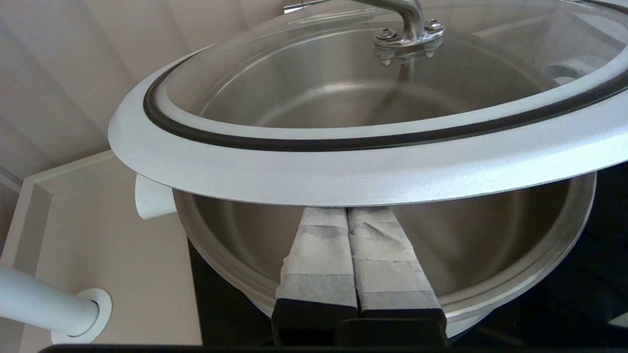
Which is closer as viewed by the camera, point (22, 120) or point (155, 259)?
point (155, 259)

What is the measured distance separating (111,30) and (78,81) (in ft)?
0.26

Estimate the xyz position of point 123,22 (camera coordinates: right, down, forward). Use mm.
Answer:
(-218, -183, 366)

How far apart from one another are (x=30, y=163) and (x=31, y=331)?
0.845 feet

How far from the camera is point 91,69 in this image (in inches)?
15.27

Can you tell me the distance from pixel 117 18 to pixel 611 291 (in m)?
0.56

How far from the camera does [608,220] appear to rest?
31.7 centimetres

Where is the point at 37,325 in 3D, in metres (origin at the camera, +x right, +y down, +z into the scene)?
(-0.237, 0.123, 0.276)

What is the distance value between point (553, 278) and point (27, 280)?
446 mm

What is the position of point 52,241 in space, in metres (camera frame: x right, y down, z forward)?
(-0.294, 0.066, 0.360)

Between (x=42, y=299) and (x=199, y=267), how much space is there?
0.408 feet

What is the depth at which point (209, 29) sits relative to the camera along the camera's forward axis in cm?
39.9

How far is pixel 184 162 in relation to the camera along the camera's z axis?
11.2cm

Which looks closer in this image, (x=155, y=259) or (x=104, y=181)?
(x=155, y=259)

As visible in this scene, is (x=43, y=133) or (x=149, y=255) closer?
(x=149, y=255)

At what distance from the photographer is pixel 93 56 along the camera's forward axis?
1.245ft

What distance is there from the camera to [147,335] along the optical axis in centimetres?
28.3

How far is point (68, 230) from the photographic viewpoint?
0.36 metres

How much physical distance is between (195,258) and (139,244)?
2.67 inches

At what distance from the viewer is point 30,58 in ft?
1.19

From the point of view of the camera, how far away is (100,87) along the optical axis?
15.93 inches
